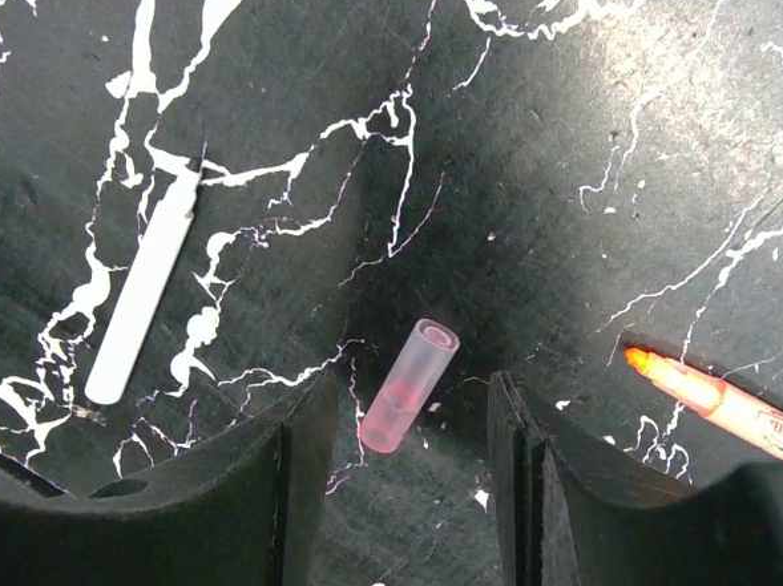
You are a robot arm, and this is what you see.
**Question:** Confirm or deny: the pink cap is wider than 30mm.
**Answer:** No.

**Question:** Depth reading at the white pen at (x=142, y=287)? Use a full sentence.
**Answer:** The camera is separated from the white pen at (x=142, y=287) by 158mm.

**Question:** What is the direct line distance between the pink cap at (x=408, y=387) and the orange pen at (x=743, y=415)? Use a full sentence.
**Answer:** The 3D distance between the pink cap and the orange pen at (x=743, y=415) comes to 86mm.

